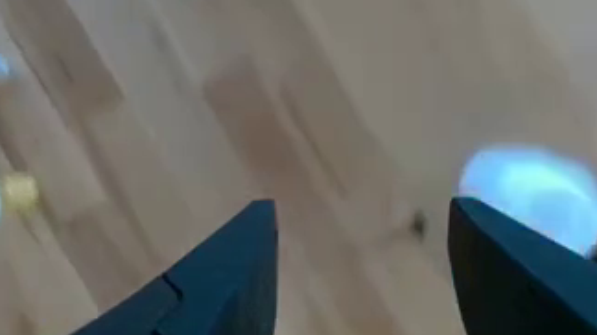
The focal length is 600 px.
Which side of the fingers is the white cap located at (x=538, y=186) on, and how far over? Right 5.7 centimetres
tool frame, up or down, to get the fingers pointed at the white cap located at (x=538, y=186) Down
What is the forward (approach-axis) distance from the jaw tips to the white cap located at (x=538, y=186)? 6.9 centimetres
